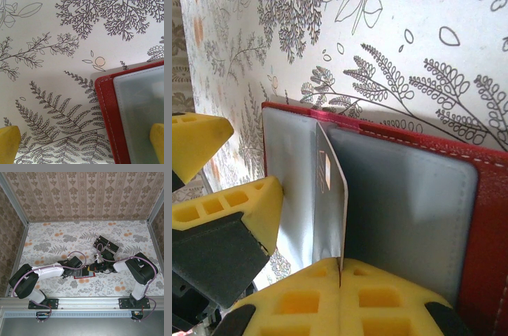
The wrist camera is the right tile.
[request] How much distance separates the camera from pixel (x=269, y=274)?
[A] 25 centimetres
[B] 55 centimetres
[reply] A
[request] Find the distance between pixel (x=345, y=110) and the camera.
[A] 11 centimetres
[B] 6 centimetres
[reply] A
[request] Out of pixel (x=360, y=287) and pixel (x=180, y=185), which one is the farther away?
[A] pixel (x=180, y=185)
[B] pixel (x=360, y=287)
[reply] A
